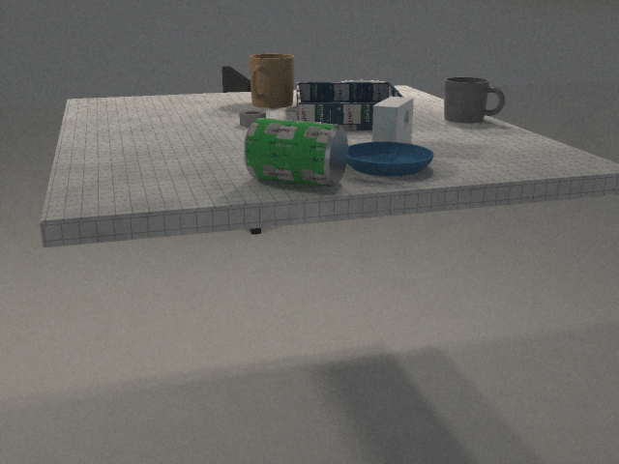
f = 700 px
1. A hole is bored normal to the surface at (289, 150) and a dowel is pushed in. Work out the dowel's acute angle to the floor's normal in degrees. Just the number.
74
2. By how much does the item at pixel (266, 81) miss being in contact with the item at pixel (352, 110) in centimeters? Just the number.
0.7
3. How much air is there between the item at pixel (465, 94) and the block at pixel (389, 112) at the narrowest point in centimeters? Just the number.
17.4
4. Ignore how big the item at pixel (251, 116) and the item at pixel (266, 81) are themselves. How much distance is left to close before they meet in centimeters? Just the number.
10.8
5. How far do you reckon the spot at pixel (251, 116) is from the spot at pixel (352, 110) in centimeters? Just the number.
16.6
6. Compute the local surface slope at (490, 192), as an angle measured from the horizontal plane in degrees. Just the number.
90
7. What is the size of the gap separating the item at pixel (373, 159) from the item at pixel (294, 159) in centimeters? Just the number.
2.3
